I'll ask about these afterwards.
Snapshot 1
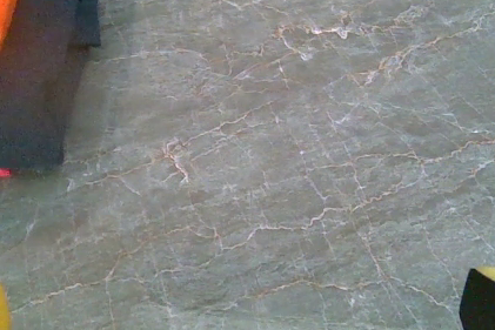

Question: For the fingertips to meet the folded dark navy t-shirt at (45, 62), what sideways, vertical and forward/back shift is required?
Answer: 7.4 centimetres to the left, then 1.5 centimetres up, then 10.1 centimetres forward

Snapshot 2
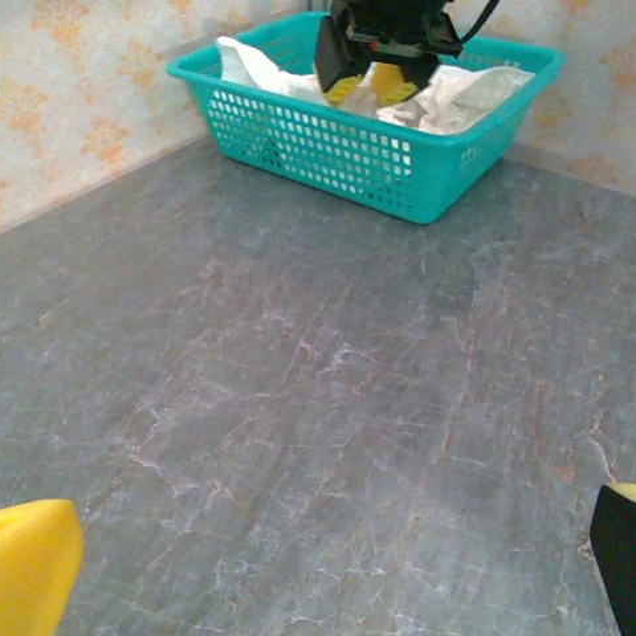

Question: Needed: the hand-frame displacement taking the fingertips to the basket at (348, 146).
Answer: 1.1 centimetres to the right, then 0.9 centimetres up, then 41.5 centimetres forward

